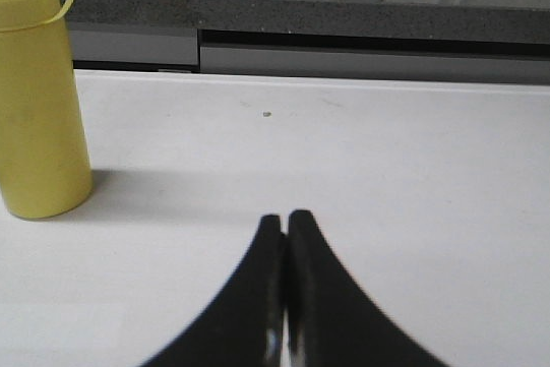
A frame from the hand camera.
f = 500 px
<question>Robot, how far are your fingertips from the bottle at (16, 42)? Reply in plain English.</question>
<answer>The gap between the jaw tips and the bottle at (16, 42) is about 25.0 centimeters.</answer>
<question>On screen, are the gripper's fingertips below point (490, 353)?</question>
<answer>No.</answer>
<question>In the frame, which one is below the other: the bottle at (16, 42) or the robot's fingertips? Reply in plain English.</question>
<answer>The robot's fingertips appear below the bottle at (16, 42) in the frame.</answer>
